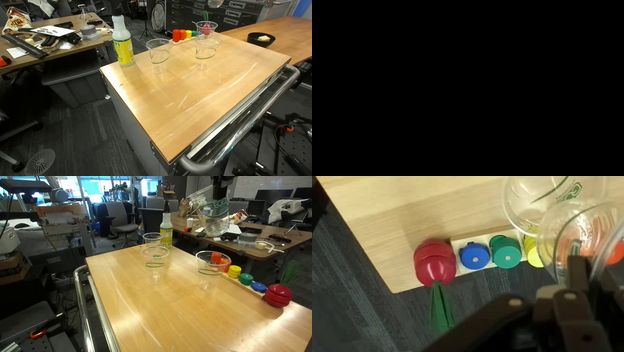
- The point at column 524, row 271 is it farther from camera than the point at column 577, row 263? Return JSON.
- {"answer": true}
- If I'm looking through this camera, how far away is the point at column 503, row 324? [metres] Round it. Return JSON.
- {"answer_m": 0.1}
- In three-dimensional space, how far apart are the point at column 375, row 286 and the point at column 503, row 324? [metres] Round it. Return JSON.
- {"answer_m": 1.4}
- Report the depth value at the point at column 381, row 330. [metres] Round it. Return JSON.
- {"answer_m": 1.6}
